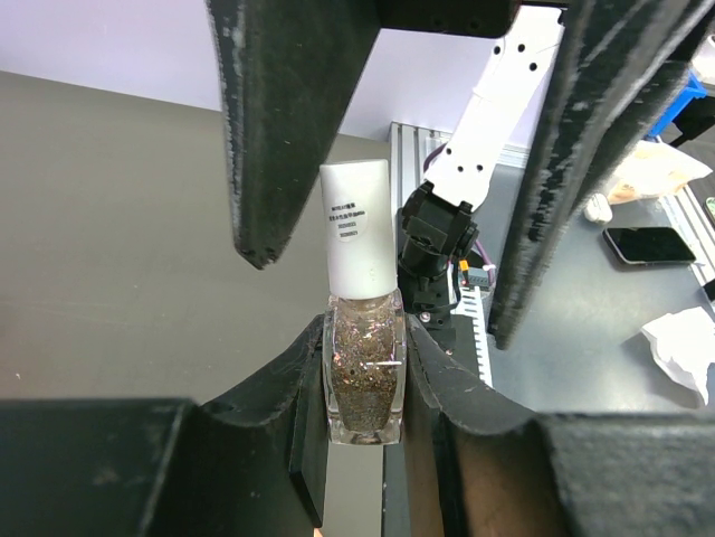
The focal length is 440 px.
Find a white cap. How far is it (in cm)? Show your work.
Location: (355, 187)
Endpoints: (353, 162), (365, 298)
Size in pixels = sqrt((365 - 353)^2 + (298 - 162)^2) = 137 px
True size ≈ 3.0 cm
Distance from the camera = focal length * true size / size in pixels = 440 * 3.0 / 137 = 9.6 cm
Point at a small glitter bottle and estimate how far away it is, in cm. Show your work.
Location: (363, 332)
Endpoints: (329, 303), (401, 302)
Size in pixels = sqrt((401 - 329)^2 + (303 - 302)^2) = 72 px
True size ≈ 1.8 cm
Distance from the camera = focal length * true size / size in pixels = 440 * 1.8 / 72 = 11.0 cm
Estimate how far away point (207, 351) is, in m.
0.481
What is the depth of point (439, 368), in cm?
9.8
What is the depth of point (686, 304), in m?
0.655
